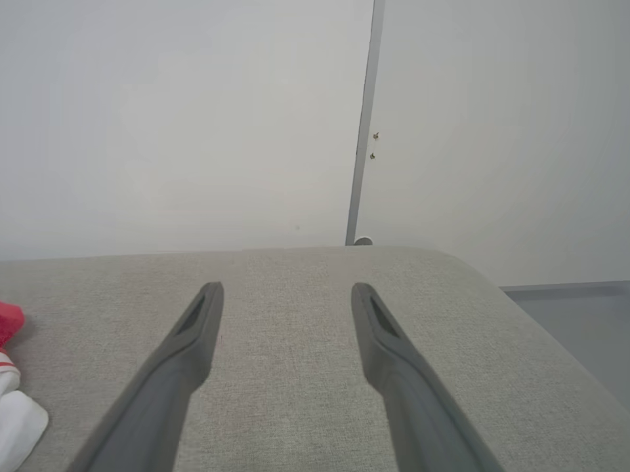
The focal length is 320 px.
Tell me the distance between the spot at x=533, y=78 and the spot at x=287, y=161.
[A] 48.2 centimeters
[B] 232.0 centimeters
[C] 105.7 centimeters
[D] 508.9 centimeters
[A]
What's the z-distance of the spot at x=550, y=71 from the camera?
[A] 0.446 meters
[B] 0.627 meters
[B]
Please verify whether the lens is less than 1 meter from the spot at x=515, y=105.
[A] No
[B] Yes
[B]
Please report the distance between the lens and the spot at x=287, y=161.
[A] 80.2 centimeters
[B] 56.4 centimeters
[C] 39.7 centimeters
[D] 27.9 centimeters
[B]
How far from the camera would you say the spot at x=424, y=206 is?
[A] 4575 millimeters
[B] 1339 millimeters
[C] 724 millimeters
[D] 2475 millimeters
[C]
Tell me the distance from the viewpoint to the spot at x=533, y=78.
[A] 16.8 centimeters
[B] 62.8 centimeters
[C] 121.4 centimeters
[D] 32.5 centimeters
[B]
